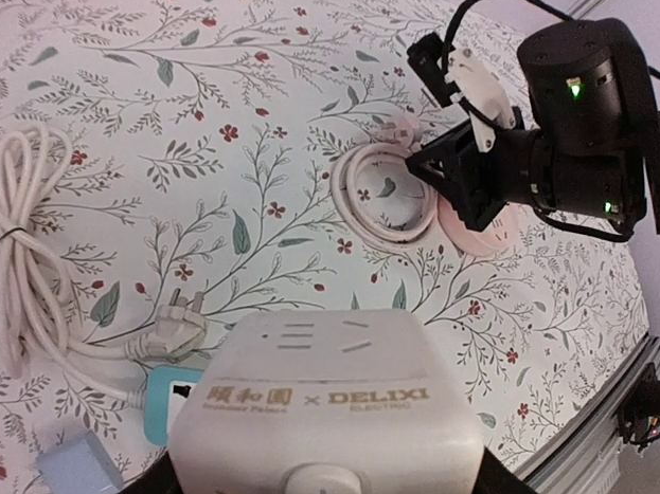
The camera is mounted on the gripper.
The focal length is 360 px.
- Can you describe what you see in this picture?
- A white power socket block is close to the camera above a floral-patterned surface holding white cables, a plug and a few small items, with a black robotic device at the upper right.
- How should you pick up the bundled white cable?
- Grip it around the tied middle so the loops stay together and don't snag.
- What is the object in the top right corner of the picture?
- A black robotic gripper or arm
- farther from camera: the white socket cube near (326, 409) or the white plug near (178, 329)?
- The white plug, it's more distant.
